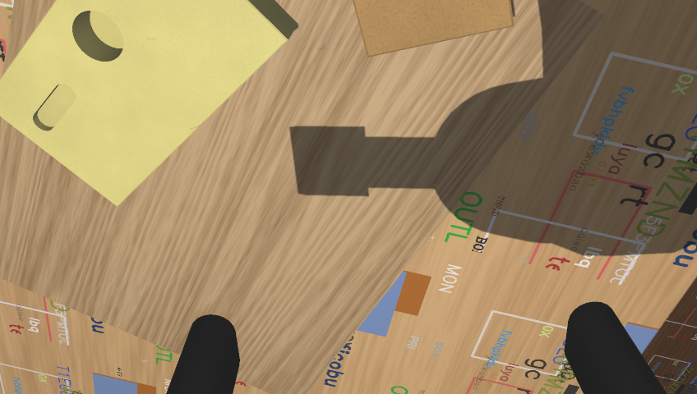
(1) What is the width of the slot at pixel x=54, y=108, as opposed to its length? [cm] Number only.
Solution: 1.0
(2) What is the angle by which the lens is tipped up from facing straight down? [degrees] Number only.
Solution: 35
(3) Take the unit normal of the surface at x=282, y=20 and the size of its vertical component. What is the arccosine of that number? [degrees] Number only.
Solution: 90
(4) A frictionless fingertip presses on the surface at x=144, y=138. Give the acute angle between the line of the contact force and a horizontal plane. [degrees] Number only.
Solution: 90
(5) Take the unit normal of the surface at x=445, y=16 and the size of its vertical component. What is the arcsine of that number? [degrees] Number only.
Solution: 90
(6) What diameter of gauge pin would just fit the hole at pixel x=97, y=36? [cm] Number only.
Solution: 2.2
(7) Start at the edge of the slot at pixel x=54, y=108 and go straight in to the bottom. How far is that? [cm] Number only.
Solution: 0.4
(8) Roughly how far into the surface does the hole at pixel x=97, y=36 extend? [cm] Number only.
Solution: 1.5
